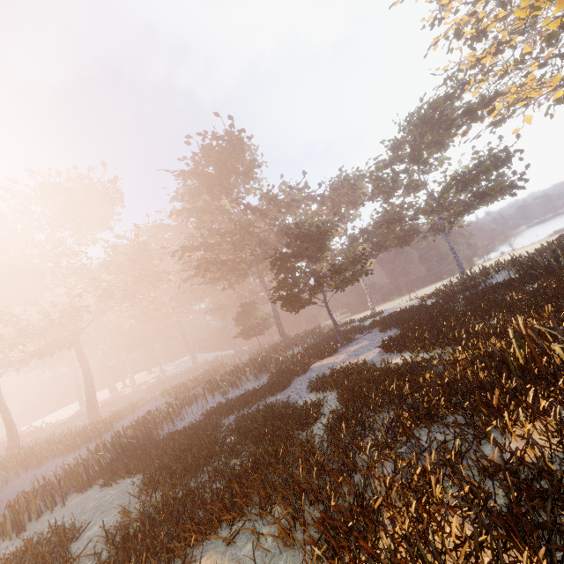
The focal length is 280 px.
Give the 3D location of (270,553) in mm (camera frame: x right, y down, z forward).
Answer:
(-176, 4022, 4172)

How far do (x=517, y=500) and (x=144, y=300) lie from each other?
56000mm

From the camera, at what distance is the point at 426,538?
3.19m

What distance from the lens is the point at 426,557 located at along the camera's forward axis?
114 inches

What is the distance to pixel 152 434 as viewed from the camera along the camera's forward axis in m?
15.3

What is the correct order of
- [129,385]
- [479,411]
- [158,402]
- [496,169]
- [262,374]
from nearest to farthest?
[479,411] → [262,374] → [496,169] → [158,402] → [129,385]

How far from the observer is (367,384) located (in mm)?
8789

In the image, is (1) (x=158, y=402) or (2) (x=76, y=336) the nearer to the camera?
(1) (x=158, y=402)

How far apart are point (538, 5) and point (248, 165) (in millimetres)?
26570

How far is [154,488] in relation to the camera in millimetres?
7691

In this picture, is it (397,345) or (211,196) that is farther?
(211,196)

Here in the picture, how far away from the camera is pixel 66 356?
52.9 metres

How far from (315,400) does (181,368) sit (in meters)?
67.0

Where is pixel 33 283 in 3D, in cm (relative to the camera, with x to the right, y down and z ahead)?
(-2988, 16, 3397)

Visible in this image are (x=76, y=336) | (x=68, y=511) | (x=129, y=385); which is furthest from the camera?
(x=129, y=385)

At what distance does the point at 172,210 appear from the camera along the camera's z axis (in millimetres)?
49719

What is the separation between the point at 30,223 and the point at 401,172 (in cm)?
4776

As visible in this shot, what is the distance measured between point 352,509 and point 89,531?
25.1 feet

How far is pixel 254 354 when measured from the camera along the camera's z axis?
4134 cm

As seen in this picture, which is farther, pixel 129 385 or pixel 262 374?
pixel 129 385

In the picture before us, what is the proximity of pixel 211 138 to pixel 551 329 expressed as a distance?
1356 inches

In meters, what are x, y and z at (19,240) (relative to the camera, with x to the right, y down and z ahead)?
(-32.28, -5.15, 34.72)

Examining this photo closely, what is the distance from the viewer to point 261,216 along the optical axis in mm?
30984
